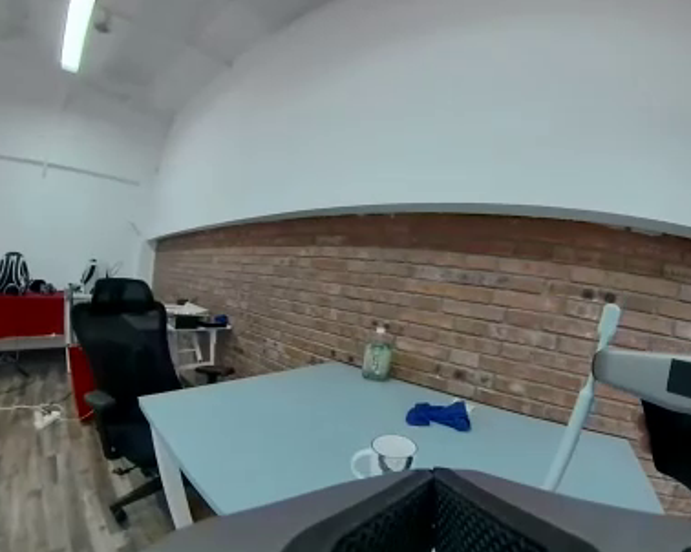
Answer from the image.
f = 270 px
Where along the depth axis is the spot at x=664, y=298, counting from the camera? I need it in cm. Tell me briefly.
The distance from the camera to the spot at x=664, y=298 is 48.5 centimeters.
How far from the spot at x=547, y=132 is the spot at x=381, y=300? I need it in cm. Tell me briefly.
A string stretched from the spot at x=381, y=300 to the spot at x=547, y=132 would measure 88.5 centimeters.
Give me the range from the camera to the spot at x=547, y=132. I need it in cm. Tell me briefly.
The camera is separated from the spot at x=547, y=132 by 70.5 centimeters.
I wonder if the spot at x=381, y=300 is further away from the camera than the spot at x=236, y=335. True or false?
false
